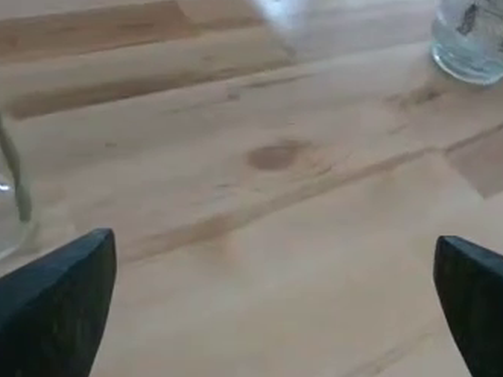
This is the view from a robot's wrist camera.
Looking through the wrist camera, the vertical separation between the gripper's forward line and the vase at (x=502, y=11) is 4.6 cm up.
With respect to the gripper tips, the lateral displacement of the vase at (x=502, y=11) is 15.8 cm right.
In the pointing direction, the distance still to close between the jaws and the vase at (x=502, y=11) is 23.2 cm.
